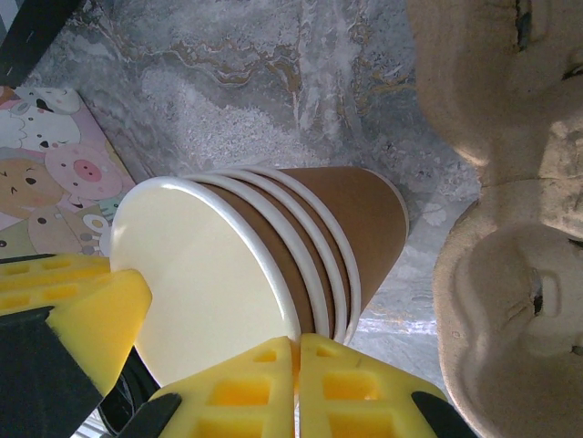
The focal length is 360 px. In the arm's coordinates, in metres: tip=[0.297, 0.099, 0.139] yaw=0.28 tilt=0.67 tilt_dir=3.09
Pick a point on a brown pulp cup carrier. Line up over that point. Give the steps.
Brown pulp cup carrier: pixel (501, 63)
Where the gripper would land: (337, 320)
Offset right in the picture ≈ 0.029 m
Offset up in the picture ≈ 0.079 m
Picture right, in the arm's axes = (cos(yaw), sin(yaw)) = (cos(0.28), sin(0.28)) = (0.961, 0.276)
Picture up, in the arm's axes = (-sin(yaw), cos(yaw)) = (-0.276, 0.961)
Move = offset right · picture right + offset up · picture up = 0.029 · (0.961, 0.276) + 0.079 · (-0.276, 0.961) = (0.006, 0.084) m
New position = tip + move = (0.297, 0.099) + (0.006, 0.084) = (0.303, 0.183) m
Distance to move = √(0.006² + 0.084²) = 0.084 m
Lined up to begin with (within 0.02 m)? 0.084 ≥ 0.02, so no
